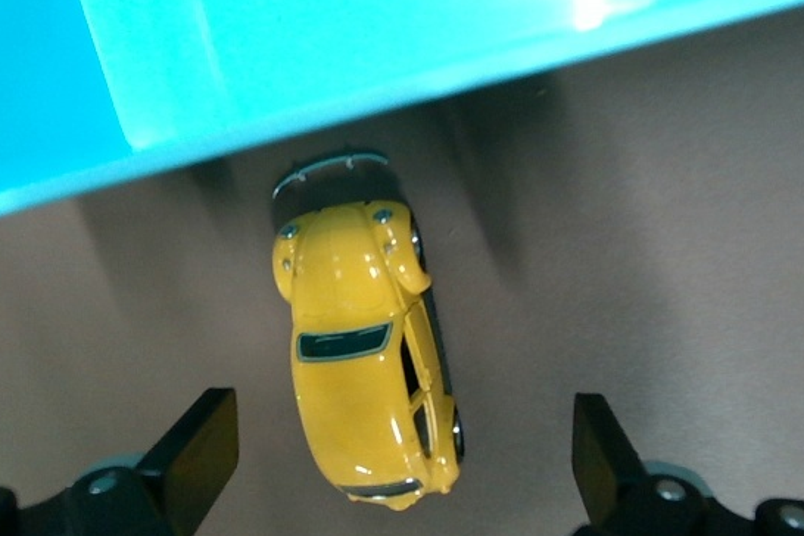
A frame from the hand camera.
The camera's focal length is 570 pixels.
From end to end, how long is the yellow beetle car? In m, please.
about 0.118 m
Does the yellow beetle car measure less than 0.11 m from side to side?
yep
